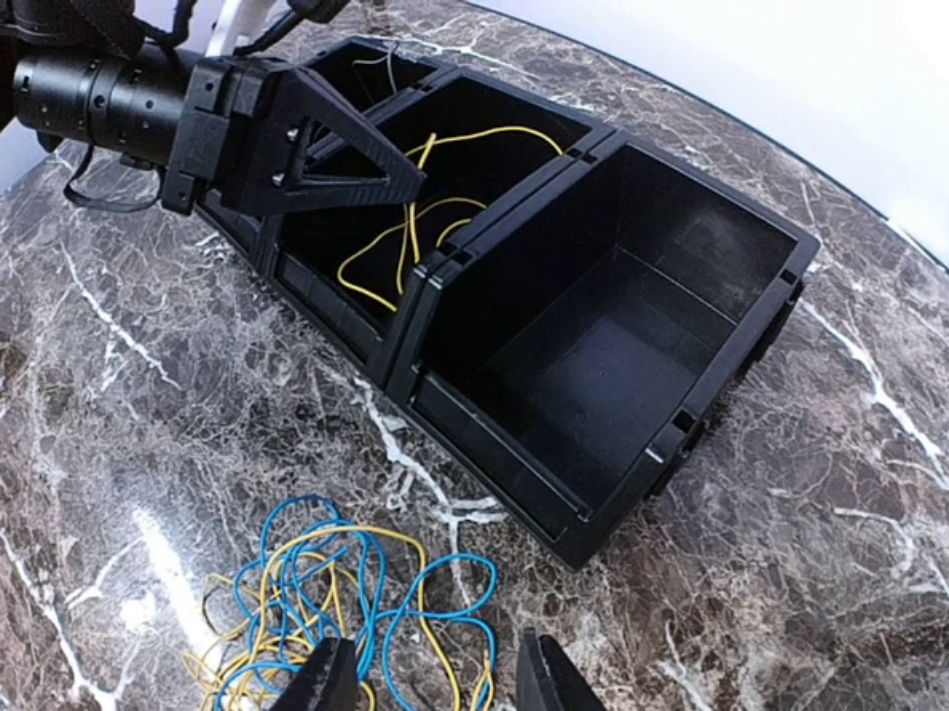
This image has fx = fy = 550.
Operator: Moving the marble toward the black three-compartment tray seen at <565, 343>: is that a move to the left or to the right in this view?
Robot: right
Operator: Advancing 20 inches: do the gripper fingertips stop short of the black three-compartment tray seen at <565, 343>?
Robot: no
